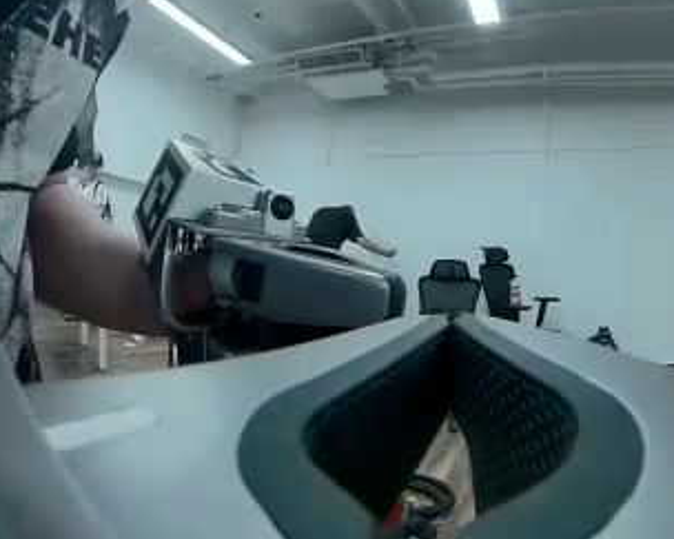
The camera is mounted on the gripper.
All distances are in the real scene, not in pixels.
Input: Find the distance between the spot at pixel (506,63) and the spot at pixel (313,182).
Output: Approximately 9.4ft
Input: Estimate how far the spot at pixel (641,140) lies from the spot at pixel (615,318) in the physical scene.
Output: Approximately 5.9ft
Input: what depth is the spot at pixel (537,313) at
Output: Approximately 9.2ft
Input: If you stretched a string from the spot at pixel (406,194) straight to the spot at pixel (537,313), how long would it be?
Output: Approximately 6.2ft
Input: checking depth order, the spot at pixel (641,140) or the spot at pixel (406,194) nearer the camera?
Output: The spot at pixel (641,140)
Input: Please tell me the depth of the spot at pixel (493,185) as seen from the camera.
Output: Approximately 10.2ft
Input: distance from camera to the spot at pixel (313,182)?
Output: Approximately 14.6ft
